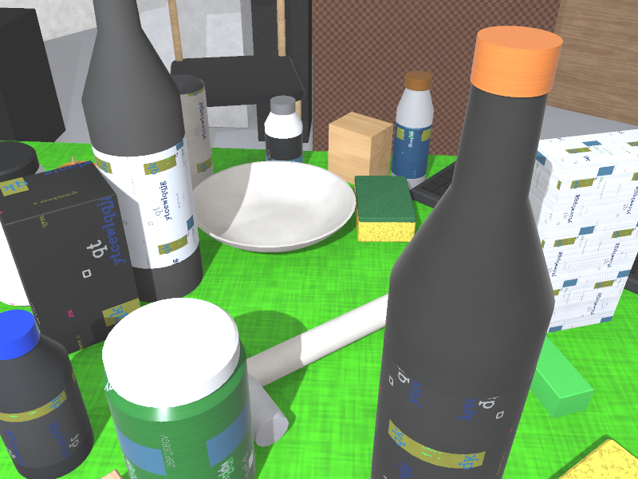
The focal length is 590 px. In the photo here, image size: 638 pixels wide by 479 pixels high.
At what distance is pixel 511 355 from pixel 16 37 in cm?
255.8

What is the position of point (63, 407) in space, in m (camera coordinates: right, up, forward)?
(-0.163, -0.107, 0.379)

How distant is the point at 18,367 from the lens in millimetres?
354

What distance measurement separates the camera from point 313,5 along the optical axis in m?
1.926

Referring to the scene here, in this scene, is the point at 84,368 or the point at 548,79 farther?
the point at 84,368

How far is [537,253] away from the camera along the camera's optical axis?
253 mm

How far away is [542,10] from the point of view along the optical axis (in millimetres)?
1896

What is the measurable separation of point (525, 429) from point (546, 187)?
0.180 metres

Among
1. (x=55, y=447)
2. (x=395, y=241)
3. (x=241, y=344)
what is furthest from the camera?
(x=395, y=241)

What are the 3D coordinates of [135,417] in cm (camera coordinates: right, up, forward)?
(-9.6, -9.3, 31.0)

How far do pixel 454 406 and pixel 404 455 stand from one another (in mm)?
53

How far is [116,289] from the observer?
490 millimetres

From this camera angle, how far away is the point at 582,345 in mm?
510

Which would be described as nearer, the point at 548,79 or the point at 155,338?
the point at 548,79

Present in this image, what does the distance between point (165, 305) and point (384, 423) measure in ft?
0.473

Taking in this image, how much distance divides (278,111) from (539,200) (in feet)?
1.143

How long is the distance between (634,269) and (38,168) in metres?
0.554

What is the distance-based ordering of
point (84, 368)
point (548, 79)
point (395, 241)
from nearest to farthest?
point (548, 79) < point (84, 368) < point (395, 241)

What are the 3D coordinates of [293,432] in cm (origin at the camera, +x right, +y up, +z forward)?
(-1.8, -14.1, 43.4)

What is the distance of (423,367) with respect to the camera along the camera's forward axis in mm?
271

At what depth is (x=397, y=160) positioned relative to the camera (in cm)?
71.4

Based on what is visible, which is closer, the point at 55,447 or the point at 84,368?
the point at 55,447

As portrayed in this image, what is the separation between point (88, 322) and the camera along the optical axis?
0.491m
